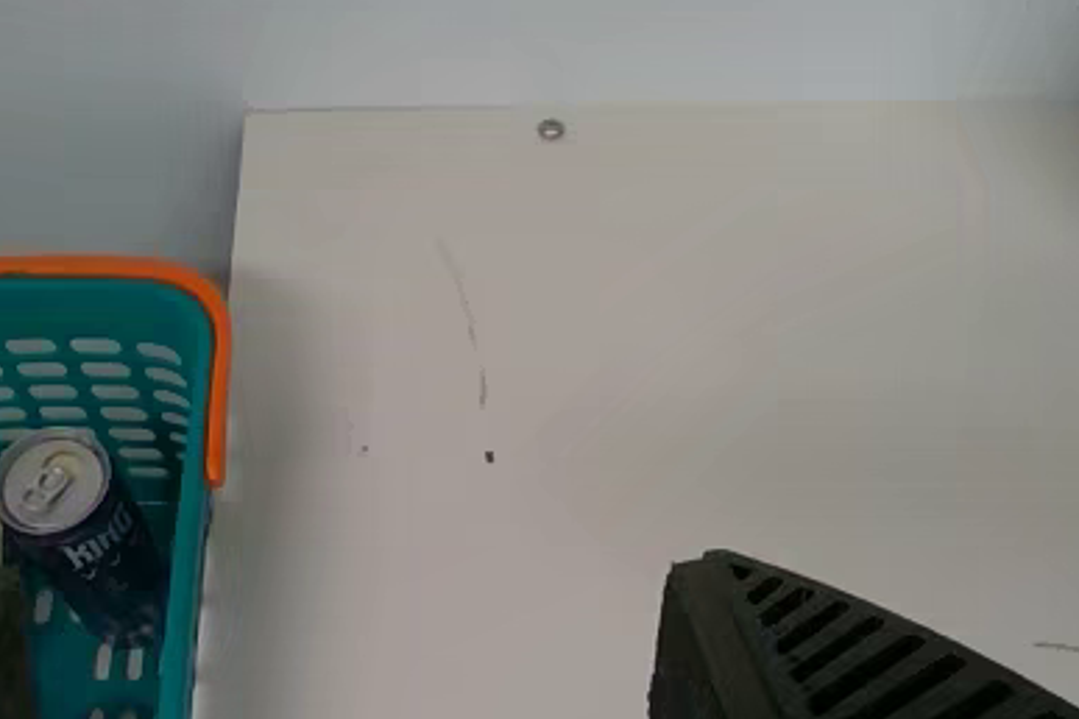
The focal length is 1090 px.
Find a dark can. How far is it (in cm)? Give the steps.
Pixel: (65, 508)
Endpoints: (40, 568), (138, 510)
Apparent size = √((138 - 40)² + (568 - 510)²) = 114 px
True size ≈ 5.1 cm
Depth = focal length × true size / apparent size = 1090 × 5.1 / 114 = 48.8 cm
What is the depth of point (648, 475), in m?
0.498
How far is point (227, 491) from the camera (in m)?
0.502
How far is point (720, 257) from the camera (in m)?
0.553
